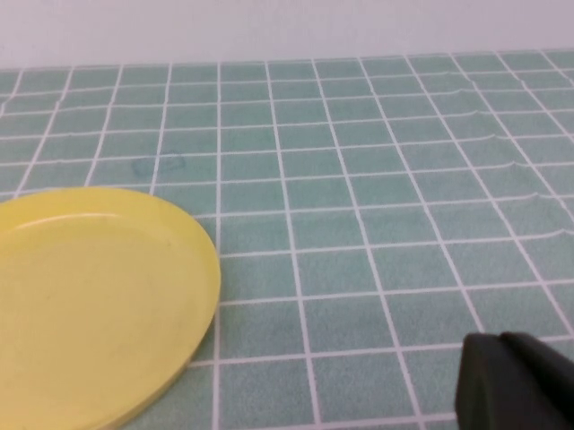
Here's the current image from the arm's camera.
The distance between the lens and pixel (x=229, y=225) is thirty-seven centimetres.
From the look of it, pixel (x=149, y=356) is twenty-nine centimetres from the camera.
Depth comparison of pixel (x=552, y=380) and pixel (x=282, y=113): the farther is pixel (x=282, y=113).
